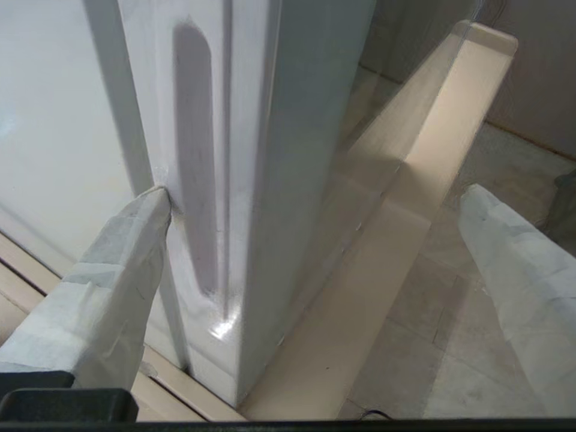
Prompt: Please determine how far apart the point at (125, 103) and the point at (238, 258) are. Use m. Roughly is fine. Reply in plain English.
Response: Straight-line distance, the point at (125, 103) to the point at (238, 258): 0.07 metres.

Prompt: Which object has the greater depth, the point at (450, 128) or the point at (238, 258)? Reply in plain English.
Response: Between the point at (450, 128) and the point at (238, 258), the greater distance from the camera belongs to the point at (450, 128).

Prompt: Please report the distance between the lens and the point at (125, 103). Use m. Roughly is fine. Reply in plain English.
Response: Looking through the camera, the point at (125, 103) is about 0.12 metres away.

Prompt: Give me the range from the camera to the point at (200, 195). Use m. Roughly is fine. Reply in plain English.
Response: Seen from the camera, the point at (200, 195) lies at a depth of 0.13 metres.

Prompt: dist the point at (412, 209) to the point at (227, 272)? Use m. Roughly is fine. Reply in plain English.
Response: The vector from the point at (412, 209) to the point at (227, 272) has a length of 0.37 metres.

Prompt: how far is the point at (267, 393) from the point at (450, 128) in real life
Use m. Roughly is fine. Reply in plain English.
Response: The estimated distance from the point at (267, 393) to the point at (450, 128) is 0.48 metres.

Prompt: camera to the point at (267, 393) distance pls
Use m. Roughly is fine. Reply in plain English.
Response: From the lens, the point at (267, 393) is about 0.32 metres away.

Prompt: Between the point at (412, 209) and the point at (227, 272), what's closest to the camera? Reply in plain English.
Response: Of the point at (227, 272) and the point at (412, 209), the one nearer the lens is the point at (227, 272).

